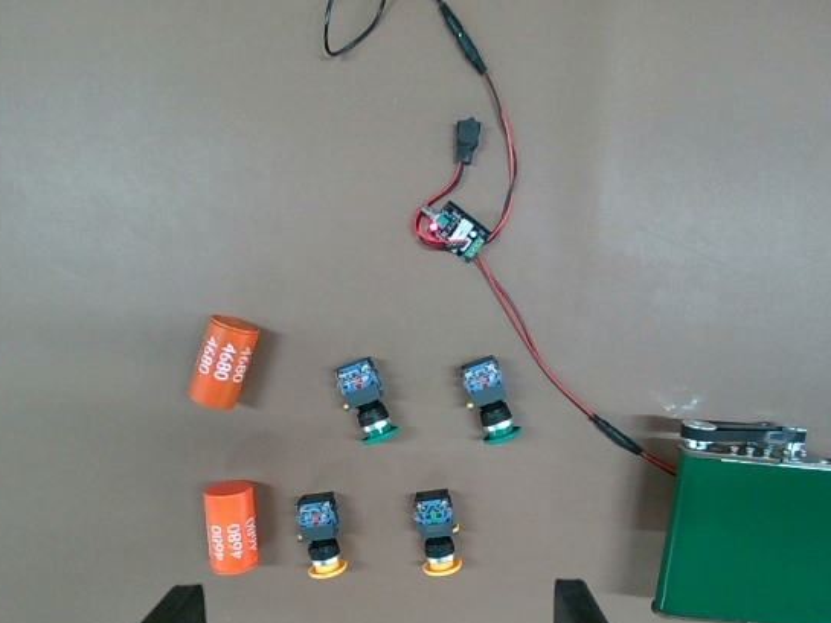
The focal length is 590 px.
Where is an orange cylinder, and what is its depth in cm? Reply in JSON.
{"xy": [227, 346], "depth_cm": 53.2}
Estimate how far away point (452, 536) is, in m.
0.599
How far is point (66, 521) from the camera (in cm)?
60.8
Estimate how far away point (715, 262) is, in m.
0.546
